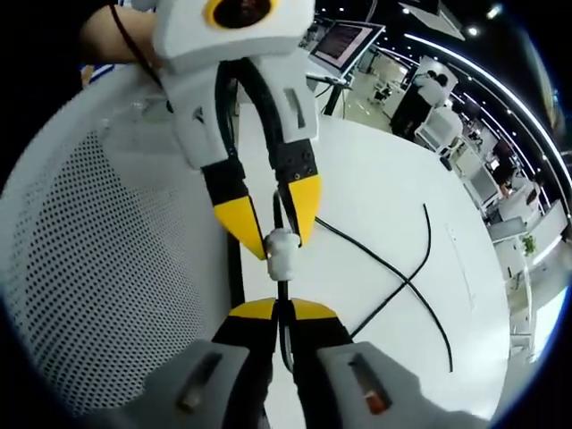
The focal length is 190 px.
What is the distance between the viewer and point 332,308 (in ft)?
0.77

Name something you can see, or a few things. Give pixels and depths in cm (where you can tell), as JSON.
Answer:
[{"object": "gland", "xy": [280, 250], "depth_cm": 11.2}, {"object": "black cable", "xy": [281, 290]}]

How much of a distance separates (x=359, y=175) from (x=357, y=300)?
289 mm

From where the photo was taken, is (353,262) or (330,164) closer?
(353,262)

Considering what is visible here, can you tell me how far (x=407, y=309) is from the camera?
0.25 meters

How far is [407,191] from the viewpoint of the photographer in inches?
17.56

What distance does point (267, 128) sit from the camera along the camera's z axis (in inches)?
4.17

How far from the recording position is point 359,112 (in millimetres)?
3002

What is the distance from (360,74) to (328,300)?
6.27 meters

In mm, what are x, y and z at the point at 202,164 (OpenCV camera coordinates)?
(-45, -28, 91)

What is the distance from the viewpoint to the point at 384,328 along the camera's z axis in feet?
0.75

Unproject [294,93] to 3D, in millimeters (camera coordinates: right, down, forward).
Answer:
(5, -75, 96)

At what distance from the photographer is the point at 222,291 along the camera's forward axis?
0.732 ft

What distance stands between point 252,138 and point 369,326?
43.5 cm

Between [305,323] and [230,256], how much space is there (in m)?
0.20

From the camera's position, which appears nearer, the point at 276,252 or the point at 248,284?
the point at 276,252

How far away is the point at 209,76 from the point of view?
0.07m

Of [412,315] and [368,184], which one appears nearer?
[412,315]
